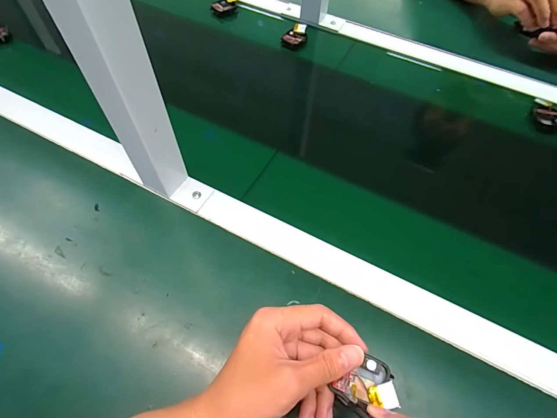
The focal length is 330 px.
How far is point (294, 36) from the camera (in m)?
0.564
